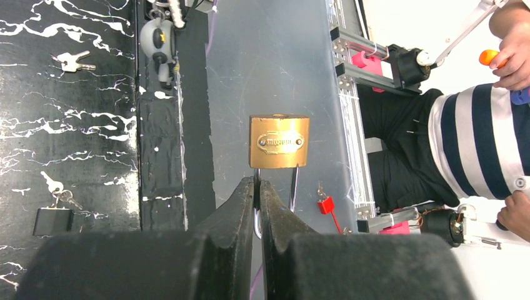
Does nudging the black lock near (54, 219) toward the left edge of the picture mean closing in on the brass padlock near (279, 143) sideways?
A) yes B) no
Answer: B
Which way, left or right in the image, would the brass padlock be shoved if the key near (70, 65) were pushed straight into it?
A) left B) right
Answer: B
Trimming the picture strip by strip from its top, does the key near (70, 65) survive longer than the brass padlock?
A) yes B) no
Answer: B
